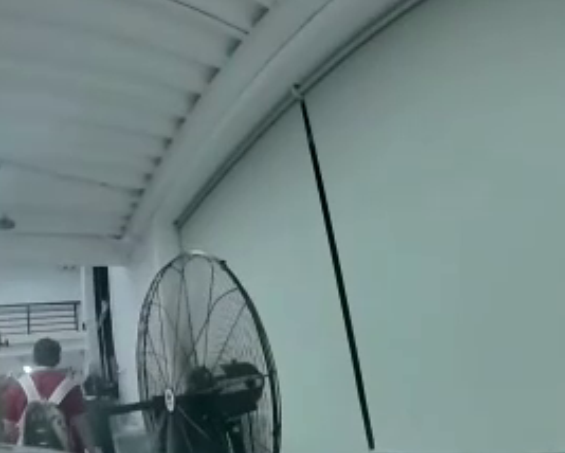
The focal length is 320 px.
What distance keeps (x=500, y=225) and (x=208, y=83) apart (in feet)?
6.646

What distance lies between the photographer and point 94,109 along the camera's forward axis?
220.1 centimetres

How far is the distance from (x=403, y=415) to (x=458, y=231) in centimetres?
75.9

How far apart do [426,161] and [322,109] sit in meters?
0.733

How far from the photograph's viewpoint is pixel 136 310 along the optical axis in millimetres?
3352

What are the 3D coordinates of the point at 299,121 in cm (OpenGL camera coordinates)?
(8.8, 59.9, -191.3)

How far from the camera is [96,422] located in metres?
1.203

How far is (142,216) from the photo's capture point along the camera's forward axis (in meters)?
3.225

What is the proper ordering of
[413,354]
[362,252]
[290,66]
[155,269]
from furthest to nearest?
[155,269]
[290,66]
[362,252]
[413,354]

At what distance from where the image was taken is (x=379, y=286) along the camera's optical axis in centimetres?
128.7

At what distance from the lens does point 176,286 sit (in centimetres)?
92.1

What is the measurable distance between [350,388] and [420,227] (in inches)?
30.20

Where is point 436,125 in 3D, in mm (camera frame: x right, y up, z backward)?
(589, 429, -1240)

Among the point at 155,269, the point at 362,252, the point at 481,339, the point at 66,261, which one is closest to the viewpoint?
the point at 481,339

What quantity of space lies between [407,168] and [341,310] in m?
0.677

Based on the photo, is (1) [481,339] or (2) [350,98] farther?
(2) [350,98]

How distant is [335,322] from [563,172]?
3.581 feet

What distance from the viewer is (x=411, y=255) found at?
47.52 inches

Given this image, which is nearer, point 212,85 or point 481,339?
point 481,339

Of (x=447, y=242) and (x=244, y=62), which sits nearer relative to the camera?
(x=447, y=242)

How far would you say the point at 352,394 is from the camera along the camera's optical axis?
49.58 inches

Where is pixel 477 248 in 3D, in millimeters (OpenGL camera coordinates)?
(669, -41, -1011)

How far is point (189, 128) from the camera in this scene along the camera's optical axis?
8.097 feet
